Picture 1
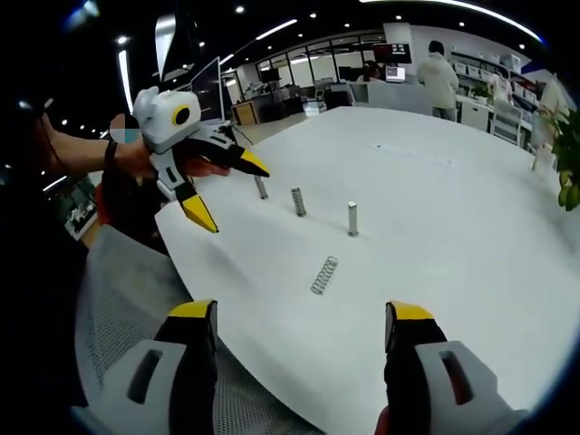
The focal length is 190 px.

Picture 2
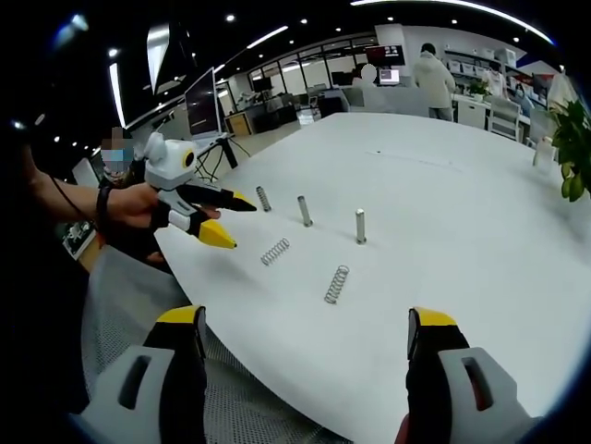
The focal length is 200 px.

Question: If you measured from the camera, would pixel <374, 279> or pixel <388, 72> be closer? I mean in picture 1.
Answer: pixel <374, 279>

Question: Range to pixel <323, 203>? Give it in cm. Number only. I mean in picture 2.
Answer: 39.4

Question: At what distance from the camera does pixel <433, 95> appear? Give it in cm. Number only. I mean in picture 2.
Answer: 157.2

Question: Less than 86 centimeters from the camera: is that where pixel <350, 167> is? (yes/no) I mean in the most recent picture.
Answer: Yes

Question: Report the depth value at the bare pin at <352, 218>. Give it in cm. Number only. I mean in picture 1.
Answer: 26.6

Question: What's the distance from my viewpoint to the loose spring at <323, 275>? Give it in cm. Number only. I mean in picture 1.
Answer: 25.2

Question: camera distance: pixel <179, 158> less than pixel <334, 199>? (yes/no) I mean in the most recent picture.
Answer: Yes

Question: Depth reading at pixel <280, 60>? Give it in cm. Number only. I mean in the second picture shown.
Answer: 435.2

